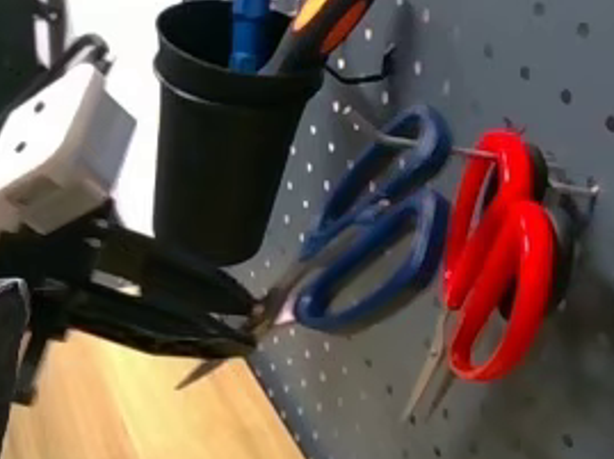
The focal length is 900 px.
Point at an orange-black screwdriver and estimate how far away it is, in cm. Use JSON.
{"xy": [327, 17], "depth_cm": 40.4}
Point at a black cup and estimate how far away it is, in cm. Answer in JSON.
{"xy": [227, 124], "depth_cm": 42.0}
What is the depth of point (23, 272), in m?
0.33
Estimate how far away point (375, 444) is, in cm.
52.1
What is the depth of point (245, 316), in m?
0.36
